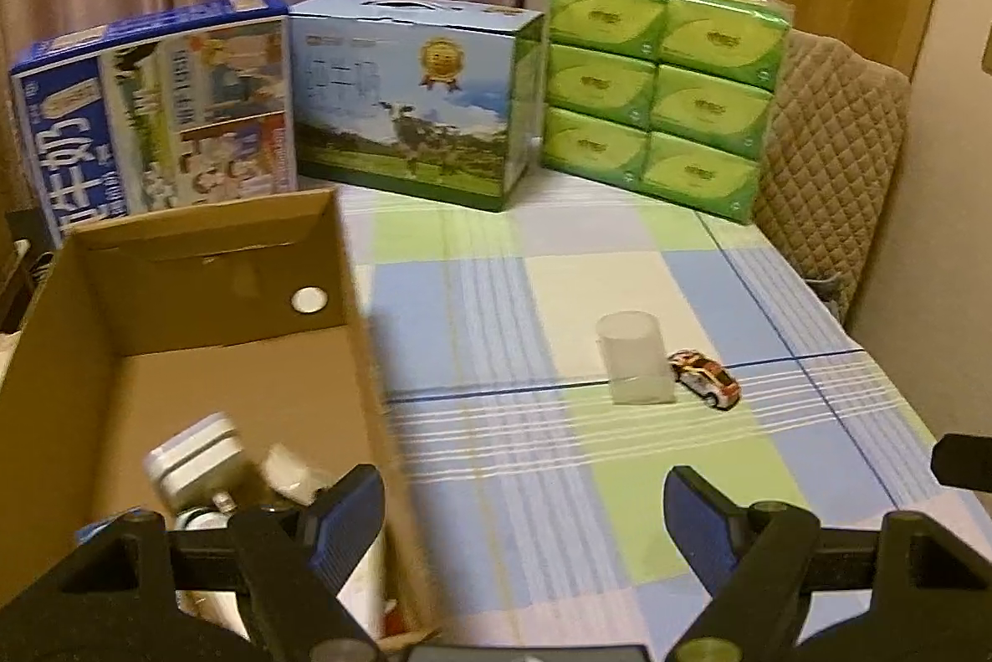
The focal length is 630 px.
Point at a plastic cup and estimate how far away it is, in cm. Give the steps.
Pixel: (627, 336)
Endpoints: (604, 366), (665, 352)
Span in the image = sqrt((665 - 604)^2 + (366 - 352)^2) = 63 px
True span ≈ 5.1 cm
Depth = focal length * true span / span in the image = 630 * 5.1 / 63 = 51.0 cm
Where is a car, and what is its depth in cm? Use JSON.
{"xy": [697, 373], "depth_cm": 48.1}
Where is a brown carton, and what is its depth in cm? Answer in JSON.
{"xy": [163, 320], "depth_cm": 43.7}
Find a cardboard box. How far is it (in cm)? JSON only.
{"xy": [167, 109], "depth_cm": 49.3}
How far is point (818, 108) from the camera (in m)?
0.835
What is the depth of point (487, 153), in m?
0.630
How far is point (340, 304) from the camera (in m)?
0.490
